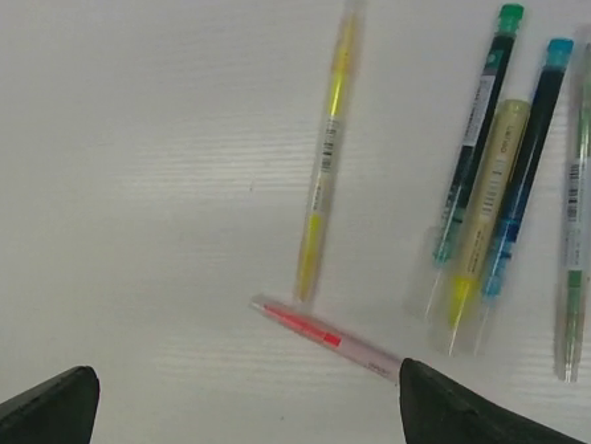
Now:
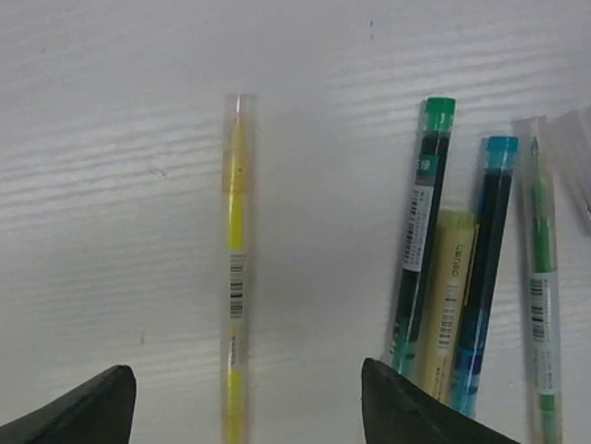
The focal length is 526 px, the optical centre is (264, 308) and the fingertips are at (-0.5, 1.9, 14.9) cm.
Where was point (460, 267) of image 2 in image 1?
[509, 145]
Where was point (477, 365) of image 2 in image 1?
[514, 233]
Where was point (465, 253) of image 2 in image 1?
[515, 134]
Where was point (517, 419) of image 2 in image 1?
[546, 290]
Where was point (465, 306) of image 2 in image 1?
[510, 182]
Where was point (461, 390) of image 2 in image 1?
[496, 254]
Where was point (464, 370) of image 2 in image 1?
[501, 237]
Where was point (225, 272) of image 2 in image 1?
[322, 132]
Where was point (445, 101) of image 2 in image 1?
[515, 7]
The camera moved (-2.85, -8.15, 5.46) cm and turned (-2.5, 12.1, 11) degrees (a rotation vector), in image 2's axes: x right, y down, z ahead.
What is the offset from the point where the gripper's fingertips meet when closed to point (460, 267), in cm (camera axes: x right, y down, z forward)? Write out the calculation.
Match in image 1: (509, 145)
Lens distortion: small
Without the rotation = (509, 145) rotated by (2.5, -12.1, -11) degrees = (353, 100)
Shift in y = 100 - 267 = -167 px
Pixels from centre = 100 - 308 = -208 px
Depth = (focal length * move down - pixels from centre * move ahead) / shift = (526 * (-8.15) - (-208) * 5.46) / (-167) = (-4286.9 - (-1135.68)) / (-167) = -3151.22 / (-167) = 18.9 cm
Right of the camera = (x - centre x) * depth / focal length = (460 - 264) * 18.9 / 526 = 7.0 cm
Down from the camera = (y - centre y) * depth / focal length = (267 - 308) * 18.9 / 526 = -1.5 cm
Offset = (right, down, depth) - fingertips = (7.0, -1.5, 18.9) - (-0.5, 1.9, 14.9) = (7.5, -3.4, 4.0) cm
Would the fingertips close on that exact spot? no
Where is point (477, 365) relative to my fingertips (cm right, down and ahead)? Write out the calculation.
Match in image 1: (514, 233)
Lens distortion: small
Without the rotation = (514, 233) rotated by (2.5, -12.1, -11) degrees = (371, 182)
Shift in y = 182 - 365 = -183 px
Pixels from centre = 182 - 308 = -126 px
Depth = (focal length * move down - pixels from centre * move ahead) / shift = (526 * (-8.15) - (-126) * 5.46) / (-183) = (-4286.9 - (-687.96)) / (-183) = -3598.94 / (-183) = 19.7 cm
Right of the camera = (x - centre x) * depth / focal length = (477 - 264) * 19.7 / 526 = 8.0 cm
Down from the camera = (y - centre y) * depth / focal length = (365 - 308) * 19.7 / 526 = 2.1 cm
Offset = (right, down, depth) - fingertips = (8.0, 2.1, 19.7) - (-0.5, 1.9, 14.9) = (8.5, 0.2, 4.8) cm
Would the fingertips close on that exact spot? no
